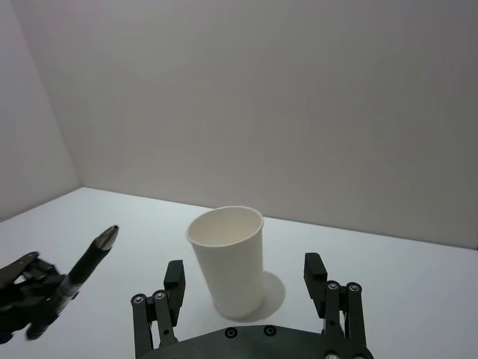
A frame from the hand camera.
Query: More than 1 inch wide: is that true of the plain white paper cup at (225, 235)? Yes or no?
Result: yes
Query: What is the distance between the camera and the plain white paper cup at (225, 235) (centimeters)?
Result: Maybe 37.0 centimeters.
